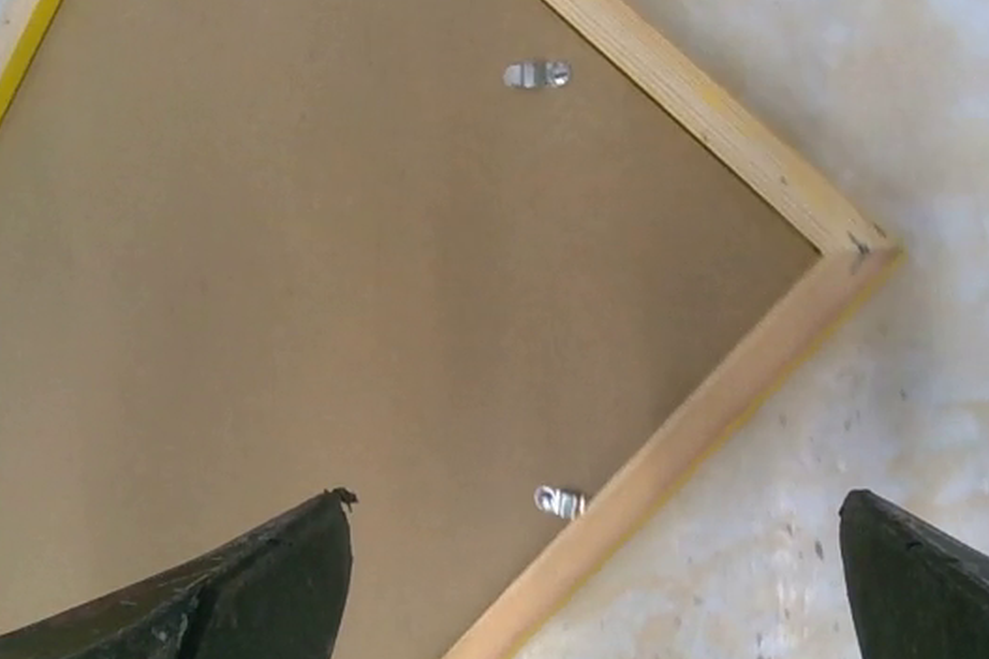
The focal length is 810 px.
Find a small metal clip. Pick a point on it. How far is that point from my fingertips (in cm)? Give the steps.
Where the fingertips would meet: pixel (595, 508), depth ≈ 14.9 cm
Small metal clip: pixel (531, 73), depth ≈ 26.9 cm
Ahead = object depth - fingertip depth = 26.9 - 14.9 = 12.0 cm
Right of the fingertips ≈ -2.5 cm
Down from the fingertips ≈ -12.8 cm
Total distance = sqrt(ahead^2 + right^2 + down^2) = sqrt(12.0^2 + (-2.5)^2 + (-12.8)^2) = 17.7 cm
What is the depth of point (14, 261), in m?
0.367
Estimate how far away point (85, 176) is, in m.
0.347
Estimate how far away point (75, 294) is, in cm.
35.3
